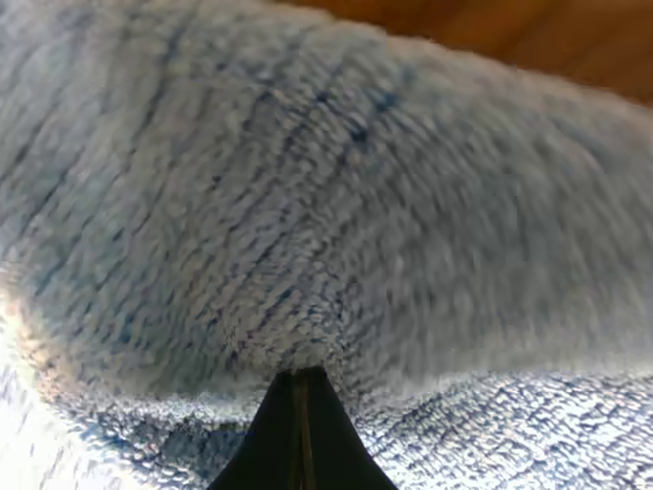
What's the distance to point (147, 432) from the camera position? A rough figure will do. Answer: 105 mm
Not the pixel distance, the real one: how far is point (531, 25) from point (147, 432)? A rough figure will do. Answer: 115 mm
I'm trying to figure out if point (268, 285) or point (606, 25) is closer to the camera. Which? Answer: point (606, 25)
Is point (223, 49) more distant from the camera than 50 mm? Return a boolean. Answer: true
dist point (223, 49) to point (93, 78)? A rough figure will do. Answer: 24 mm
